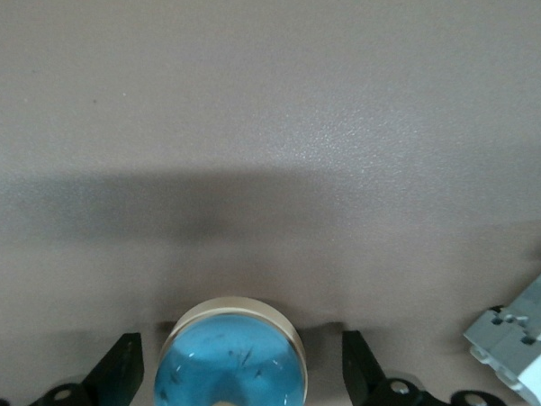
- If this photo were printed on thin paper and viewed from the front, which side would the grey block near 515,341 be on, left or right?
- right
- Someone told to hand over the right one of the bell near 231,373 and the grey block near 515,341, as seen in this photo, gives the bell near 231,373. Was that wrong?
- yes
